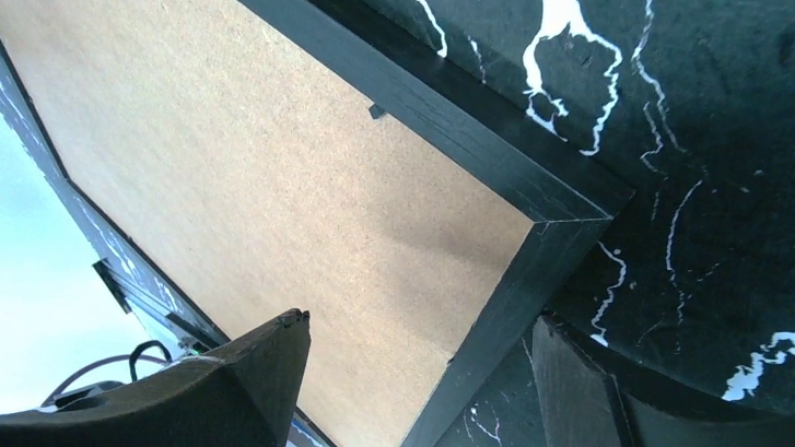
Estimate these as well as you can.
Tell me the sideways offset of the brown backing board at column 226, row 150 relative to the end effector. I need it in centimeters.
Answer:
9.4cm to the left.
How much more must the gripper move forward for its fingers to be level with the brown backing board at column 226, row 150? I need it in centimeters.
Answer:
Approximately 10.6cm.
